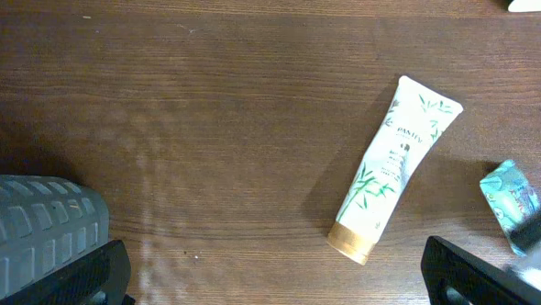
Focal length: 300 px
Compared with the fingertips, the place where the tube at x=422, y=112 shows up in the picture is higher.
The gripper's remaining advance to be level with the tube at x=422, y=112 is 10in.
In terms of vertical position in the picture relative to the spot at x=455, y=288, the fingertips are further up.
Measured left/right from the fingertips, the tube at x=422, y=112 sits 6in to the right.
